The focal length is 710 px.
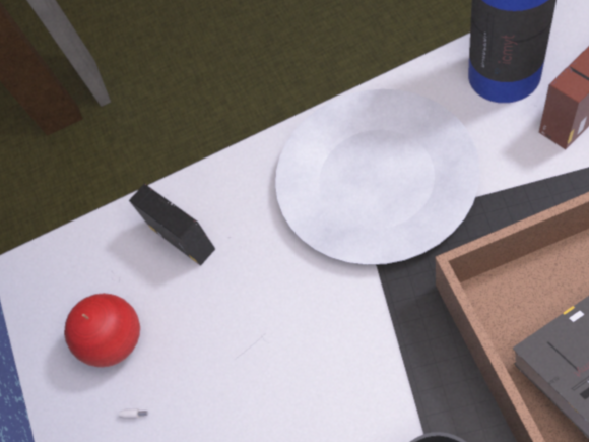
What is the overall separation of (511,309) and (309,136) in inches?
12.52

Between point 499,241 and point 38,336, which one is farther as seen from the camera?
point 38,336

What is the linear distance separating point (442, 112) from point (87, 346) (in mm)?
487

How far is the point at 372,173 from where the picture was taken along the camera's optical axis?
0.852 m

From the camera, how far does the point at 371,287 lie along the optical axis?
79.1 centimetres

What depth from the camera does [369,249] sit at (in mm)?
796

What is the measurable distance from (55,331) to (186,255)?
17.8 centimetres

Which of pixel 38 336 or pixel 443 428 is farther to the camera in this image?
pixel 38 336

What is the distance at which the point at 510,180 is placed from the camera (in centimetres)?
82.1

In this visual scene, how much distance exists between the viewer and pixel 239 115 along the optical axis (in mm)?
2060

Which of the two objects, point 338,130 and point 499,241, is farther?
point 338,130

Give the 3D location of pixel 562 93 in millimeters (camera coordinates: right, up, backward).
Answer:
(283, 134, -758)

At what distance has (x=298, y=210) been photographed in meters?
0.835

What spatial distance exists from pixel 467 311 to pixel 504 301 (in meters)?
0.091

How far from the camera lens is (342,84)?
6.701 ft

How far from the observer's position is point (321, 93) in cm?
204.1

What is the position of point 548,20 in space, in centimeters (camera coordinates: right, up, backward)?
(27.2, 21.3, -76.9)
